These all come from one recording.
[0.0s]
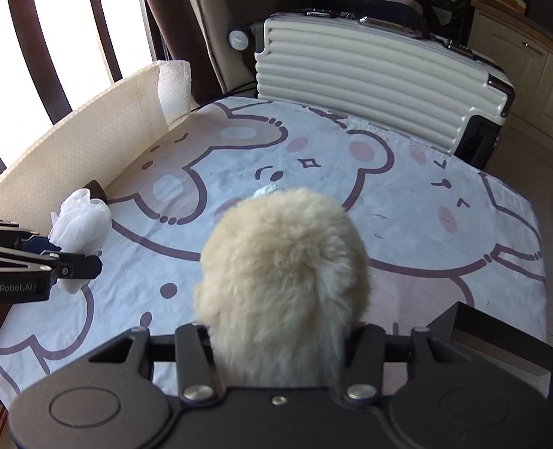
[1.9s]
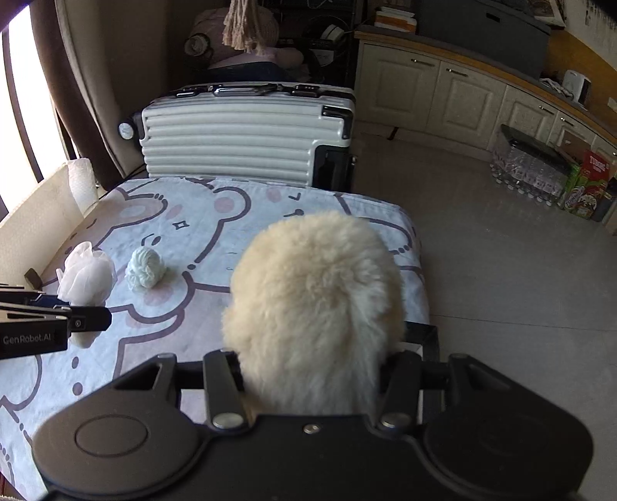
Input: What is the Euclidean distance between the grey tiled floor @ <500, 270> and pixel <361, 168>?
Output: 63.1 centimeters
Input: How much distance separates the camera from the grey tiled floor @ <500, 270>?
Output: 73.2 centimeters
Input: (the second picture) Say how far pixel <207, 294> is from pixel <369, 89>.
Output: 119.9 centimeters
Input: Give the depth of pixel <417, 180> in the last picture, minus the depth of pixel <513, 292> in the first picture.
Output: 76.4 centimeters
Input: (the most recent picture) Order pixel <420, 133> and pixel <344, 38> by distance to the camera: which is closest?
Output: pixel <344, 38>
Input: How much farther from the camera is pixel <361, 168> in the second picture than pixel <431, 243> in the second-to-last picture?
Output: 73.4 centimeters
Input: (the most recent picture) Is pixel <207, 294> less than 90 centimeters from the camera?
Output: yes
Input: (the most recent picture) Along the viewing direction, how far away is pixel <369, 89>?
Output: 112.5 centimeters
